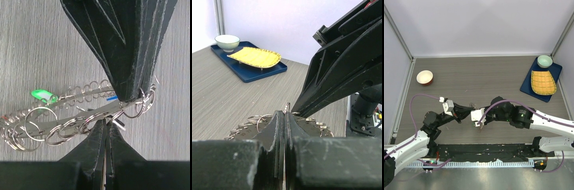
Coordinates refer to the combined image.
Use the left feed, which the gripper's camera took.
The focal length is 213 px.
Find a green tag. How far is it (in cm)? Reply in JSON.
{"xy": [43, 96], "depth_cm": 31.9}
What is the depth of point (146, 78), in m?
0.132
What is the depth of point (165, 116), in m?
0.476
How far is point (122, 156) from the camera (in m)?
0.085
